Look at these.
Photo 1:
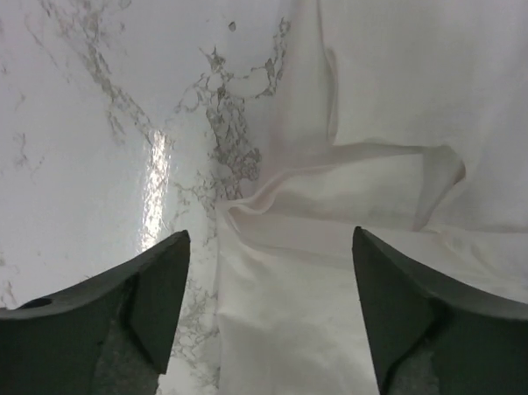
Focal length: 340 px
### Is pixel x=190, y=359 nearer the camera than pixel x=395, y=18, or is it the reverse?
Pixel x=395, y=18.

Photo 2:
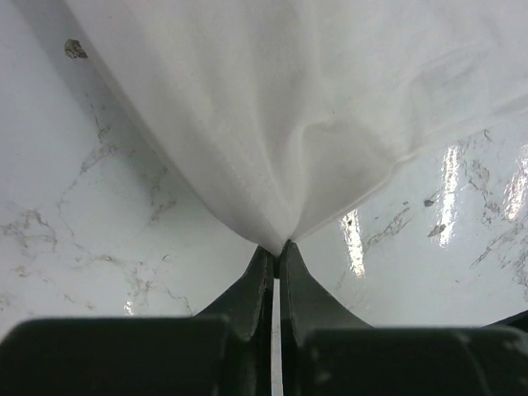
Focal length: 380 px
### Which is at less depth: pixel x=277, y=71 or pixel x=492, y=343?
Pixel x=492, y=343.

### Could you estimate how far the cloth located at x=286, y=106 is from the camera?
0.137 m.

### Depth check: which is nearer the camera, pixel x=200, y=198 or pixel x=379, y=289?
Pixel x=200, y=198.

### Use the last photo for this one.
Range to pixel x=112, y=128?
0.134 m.

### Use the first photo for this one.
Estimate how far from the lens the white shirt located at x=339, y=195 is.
0.208 m.

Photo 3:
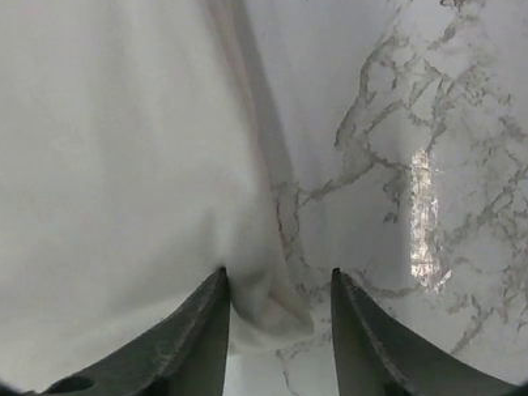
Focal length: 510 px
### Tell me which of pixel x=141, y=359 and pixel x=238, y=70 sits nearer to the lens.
Pixel x=141, y=359.

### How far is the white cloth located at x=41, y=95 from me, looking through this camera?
0.150 m.

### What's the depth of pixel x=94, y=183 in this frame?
0.152 m.

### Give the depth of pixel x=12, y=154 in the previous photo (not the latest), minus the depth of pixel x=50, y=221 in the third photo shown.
-0.024 m.

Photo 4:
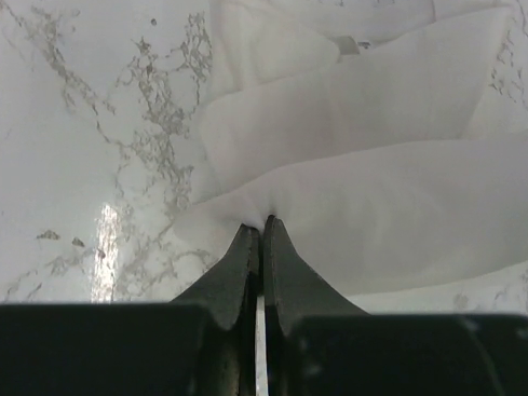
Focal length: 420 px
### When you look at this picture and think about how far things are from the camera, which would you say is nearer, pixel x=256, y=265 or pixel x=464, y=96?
Pixel x=256, y=265.

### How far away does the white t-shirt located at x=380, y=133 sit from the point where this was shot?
0.326 m.

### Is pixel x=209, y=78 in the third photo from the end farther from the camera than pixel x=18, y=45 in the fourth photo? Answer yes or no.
No.

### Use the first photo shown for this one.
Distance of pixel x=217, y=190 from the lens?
0.203 m.

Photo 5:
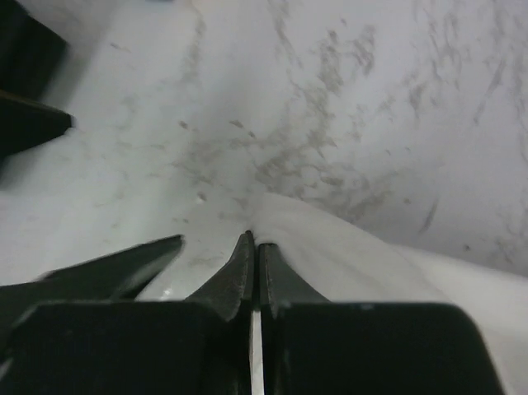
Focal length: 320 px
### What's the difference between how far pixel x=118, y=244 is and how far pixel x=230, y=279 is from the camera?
0.275 m.

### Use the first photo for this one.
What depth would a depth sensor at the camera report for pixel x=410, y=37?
0.187 m.

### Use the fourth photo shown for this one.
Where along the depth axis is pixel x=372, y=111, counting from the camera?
0.323 m.

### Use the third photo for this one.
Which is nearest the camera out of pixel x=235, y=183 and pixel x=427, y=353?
Pixel x=427, y=353.

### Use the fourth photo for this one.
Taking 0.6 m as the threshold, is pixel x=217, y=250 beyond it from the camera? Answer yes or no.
No.

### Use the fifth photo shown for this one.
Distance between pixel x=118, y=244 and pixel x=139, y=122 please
0.144 m.

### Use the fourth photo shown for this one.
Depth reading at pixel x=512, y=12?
0.344 m.

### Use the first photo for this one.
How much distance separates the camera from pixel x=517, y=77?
0.196 m.

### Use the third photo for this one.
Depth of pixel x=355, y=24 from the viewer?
0.139 m.

